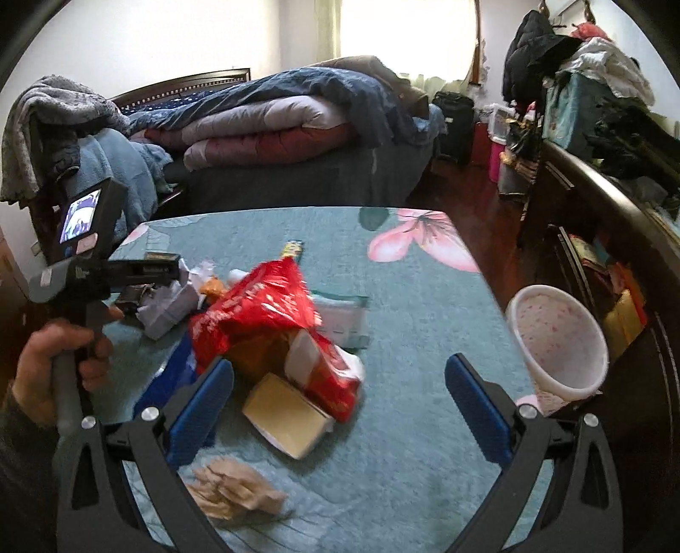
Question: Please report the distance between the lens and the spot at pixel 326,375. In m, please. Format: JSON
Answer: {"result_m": 0.145}

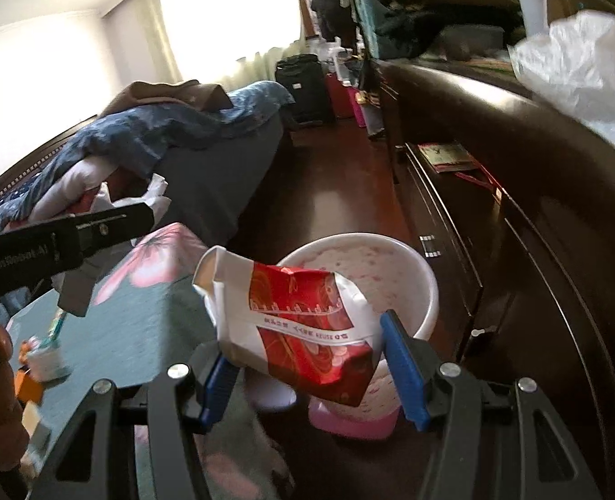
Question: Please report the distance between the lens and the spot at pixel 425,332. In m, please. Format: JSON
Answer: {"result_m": 0.247}

